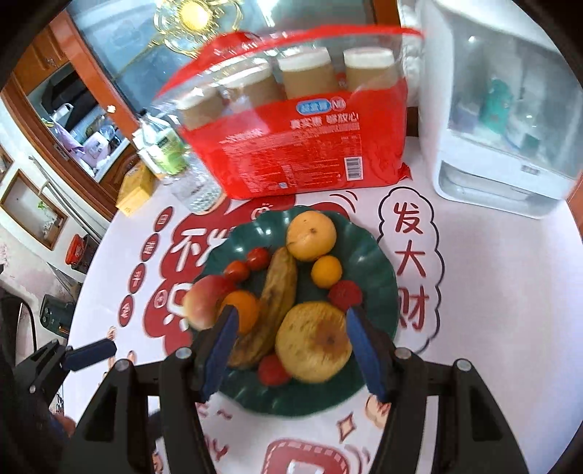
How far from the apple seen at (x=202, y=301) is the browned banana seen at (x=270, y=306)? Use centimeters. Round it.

7cm

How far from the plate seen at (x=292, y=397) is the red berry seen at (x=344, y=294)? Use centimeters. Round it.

12cm

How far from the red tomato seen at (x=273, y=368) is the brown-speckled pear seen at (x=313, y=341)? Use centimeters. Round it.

6cm

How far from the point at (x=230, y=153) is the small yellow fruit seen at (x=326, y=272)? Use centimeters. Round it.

19cm

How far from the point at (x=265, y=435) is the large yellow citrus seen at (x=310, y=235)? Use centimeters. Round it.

23cm

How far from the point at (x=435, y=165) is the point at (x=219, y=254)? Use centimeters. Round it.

30cm

